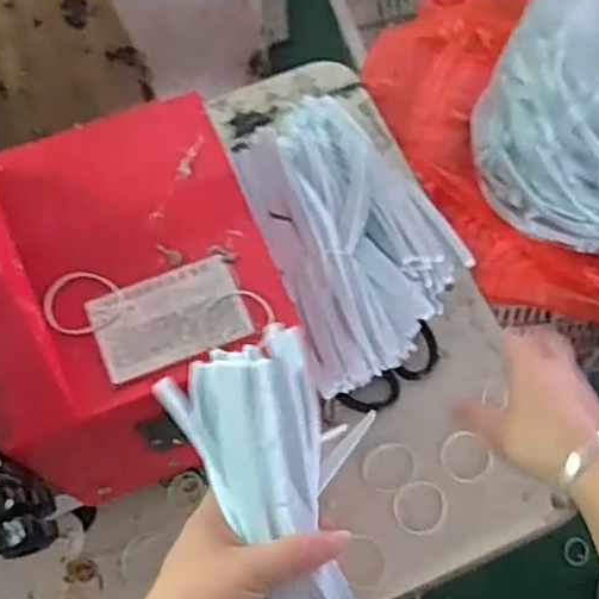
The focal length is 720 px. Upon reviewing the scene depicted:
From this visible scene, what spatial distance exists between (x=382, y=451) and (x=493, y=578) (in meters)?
0.74

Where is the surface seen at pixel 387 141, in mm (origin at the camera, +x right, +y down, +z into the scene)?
(93, -149, 767)

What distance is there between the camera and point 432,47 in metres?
0.89

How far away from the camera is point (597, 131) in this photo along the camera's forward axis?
63.1cm

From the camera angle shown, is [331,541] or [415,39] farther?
[415,39]

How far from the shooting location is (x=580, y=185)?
26.36 inches

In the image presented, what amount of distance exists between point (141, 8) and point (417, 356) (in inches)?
20.41

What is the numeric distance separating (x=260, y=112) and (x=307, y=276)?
0.27 metres

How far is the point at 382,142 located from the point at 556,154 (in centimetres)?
17.7

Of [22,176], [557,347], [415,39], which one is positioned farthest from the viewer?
[415,39]

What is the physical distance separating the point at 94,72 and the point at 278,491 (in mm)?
693

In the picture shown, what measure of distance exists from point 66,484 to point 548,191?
0.49 m

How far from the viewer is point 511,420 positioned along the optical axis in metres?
0.42

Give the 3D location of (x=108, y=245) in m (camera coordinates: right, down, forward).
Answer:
(-0.125, -0.029, 0.523)

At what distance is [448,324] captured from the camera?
2.224 feet

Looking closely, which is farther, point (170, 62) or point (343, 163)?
point (170, 62)

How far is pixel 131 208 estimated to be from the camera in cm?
53.4

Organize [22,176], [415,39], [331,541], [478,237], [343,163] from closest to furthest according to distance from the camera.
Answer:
[331,541] < [22,176] < [343,163] < [478,237] < [415,39]

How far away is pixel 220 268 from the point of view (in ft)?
1.66

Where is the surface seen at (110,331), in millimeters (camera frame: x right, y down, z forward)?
(-119, 26, 487)

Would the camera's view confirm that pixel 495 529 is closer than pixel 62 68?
Yes

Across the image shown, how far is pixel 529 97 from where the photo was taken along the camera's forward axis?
2.215 ft

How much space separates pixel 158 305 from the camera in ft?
1.62
